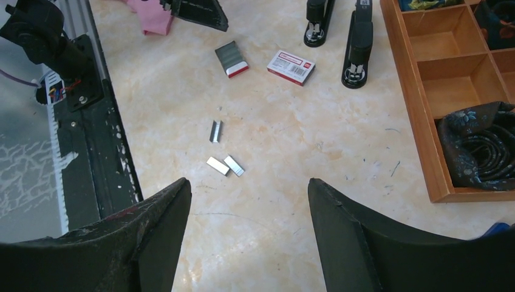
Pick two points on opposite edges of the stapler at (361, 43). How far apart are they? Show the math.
Physical size ≈ 3.1 cm
Edge pixels: (347, 42), (372, 45)
Apparent size = √((372 - 347)² + (45 - 42)²) = 25 px
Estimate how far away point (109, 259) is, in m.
0.065
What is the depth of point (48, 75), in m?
0.550
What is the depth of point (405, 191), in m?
0.322
